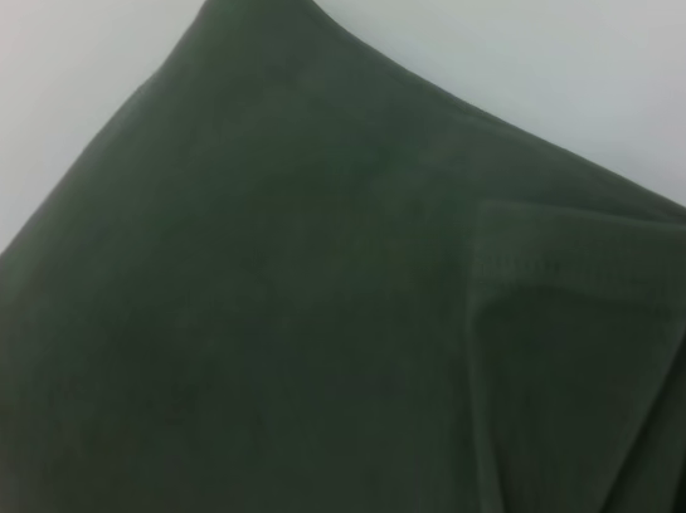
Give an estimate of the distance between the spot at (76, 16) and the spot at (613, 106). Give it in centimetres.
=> The distance is about 21.2 centimetres.
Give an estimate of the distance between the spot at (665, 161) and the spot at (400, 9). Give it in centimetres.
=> The distance is about 11.2 centimetres.
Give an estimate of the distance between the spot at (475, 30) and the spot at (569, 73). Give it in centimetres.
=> The distance is about 3.9 centimetres.
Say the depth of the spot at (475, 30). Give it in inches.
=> 11.4 inches.
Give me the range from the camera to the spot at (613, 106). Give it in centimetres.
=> It's 27.5 centimetres away.
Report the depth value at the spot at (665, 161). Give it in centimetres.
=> Close to 26.6 centimetres.
